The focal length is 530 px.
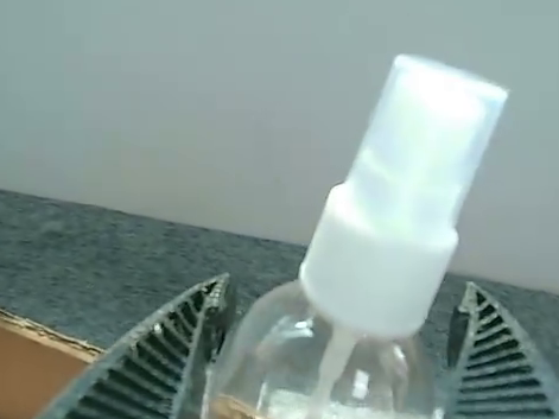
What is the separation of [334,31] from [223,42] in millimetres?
56

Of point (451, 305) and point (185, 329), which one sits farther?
point (451, 305)

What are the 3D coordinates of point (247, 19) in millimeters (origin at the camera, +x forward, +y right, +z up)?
(265, -16, 95)

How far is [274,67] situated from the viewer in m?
0.275

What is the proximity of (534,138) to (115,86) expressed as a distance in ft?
0.740

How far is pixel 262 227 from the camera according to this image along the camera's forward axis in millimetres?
314

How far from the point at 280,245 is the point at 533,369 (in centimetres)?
22.5

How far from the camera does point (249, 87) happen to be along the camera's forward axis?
280mm

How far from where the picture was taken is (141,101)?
285 millimetres

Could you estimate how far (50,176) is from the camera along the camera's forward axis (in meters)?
0.305

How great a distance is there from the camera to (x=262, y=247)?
1.003 ft

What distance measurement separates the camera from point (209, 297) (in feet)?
0.372

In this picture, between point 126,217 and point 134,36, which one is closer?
point 134,36

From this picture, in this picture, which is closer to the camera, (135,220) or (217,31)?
(217,31)

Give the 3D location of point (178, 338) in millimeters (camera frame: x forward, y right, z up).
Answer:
(102, -19, -24)

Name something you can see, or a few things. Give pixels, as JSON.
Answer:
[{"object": "spray-topped bottle", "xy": [368, 259]}]

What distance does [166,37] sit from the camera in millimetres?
270

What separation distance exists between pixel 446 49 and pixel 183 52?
0.441ft
